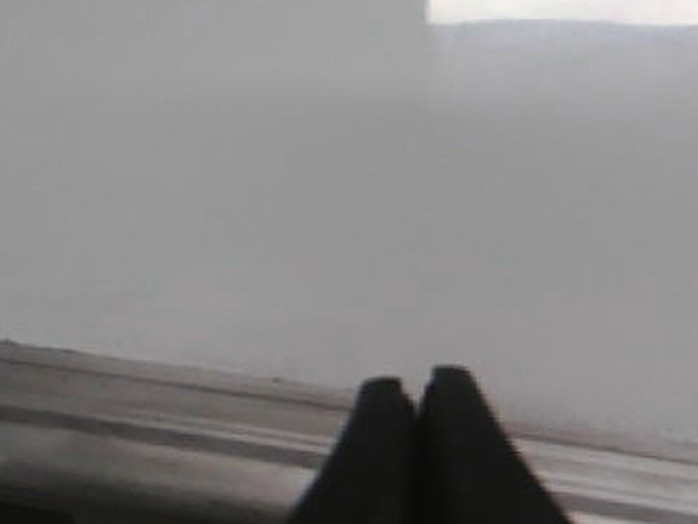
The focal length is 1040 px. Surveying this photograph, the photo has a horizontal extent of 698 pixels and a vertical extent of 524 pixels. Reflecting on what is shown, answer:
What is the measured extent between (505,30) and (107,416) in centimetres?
9.5

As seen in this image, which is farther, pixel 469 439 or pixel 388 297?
pixel 388 297

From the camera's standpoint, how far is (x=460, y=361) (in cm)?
16.4

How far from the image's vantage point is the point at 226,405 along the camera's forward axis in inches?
7.31

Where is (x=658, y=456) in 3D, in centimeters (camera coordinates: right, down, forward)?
(4.9, 3.1, 16.5)

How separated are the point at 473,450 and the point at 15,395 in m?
0.12

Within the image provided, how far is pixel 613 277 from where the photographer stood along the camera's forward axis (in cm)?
16.3

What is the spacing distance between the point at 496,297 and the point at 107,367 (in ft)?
0.22

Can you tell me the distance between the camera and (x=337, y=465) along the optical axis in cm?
9.3

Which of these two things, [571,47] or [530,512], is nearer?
[530,512]

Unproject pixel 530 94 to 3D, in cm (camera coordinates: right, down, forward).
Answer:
(3.0, -2.7, 16.6)

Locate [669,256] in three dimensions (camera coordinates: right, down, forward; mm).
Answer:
(51, -1, 163)

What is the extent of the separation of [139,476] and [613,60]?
108 mm

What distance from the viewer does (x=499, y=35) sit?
16.8 cm

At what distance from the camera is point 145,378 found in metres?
0.18

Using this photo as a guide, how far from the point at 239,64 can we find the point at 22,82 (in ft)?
0.13

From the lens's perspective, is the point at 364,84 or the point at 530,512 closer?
the point at 530,512

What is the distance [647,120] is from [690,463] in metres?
0.06

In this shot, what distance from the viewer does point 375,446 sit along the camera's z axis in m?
0.10

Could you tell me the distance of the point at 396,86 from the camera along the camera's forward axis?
170mm

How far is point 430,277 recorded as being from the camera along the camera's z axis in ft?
0.55
